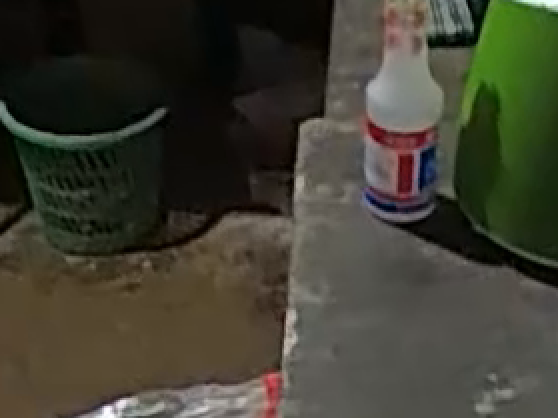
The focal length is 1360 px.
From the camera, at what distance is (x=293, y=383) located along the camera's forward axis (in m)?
0.748

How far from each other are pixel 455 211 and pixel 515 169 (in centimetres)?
4.8

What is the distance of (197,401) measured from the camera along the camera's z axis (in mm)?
994

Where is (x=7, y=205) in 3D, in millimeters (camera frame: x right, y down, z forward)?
(-446, -5, 2333)

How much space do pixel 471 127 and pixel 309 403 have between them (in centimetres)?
21.6

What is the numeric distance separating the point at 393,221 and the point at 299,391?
16.6 cm

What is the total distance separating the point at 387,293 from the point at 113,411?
0.894 ft

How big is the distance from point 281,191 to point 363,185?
5.096 feet

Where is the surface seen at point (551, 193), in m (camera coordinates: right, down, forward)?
(0.176, -0.011, 0.869)

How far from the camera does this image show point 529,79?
0.796m

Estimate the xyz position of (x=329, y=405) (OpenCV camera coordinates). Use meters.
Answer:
(0.027, 0.106, 0.731)

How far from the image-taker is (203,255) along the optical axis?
2.367 meters

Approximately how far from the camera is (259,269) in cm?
225.7

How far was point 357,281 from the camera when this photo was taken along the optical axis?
32.26 inches

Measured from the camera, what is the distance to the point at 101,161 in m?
2.215

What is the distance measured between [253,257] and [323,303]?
1476mm

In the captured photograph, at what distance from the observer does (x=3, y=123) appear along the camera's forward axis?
7.306 ft

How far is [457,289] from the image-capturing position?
0.815 m
